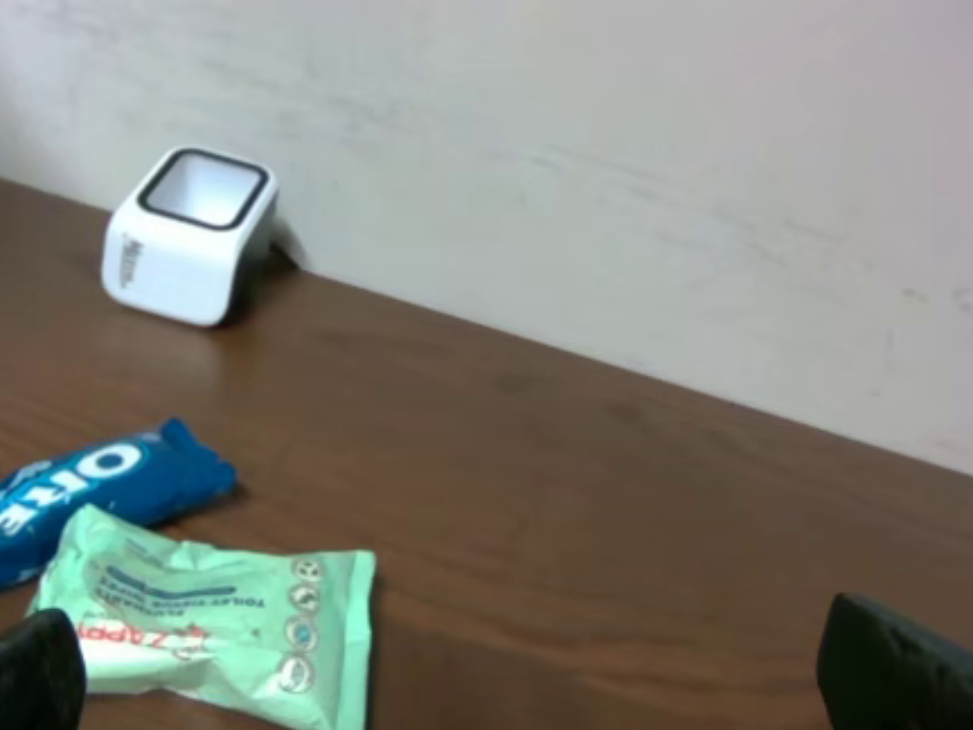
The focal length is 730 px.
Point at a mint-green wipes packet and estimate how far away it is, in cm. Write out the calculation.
Location: (233, 629)
Edges: (37, 595), (368, 651)
Size in the image = sqrt((368 - 37)^2 + (651 - 595)^2) = 336 px
Physical size: about 12.0 cm
Depth = focal length * physical size / size in the image = 730 * 12.0 / 336 = 26.1 cm
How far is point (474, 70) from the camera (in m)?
0.531
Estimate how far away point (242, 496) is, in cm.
36.5
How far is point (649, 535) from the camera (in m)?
0.425
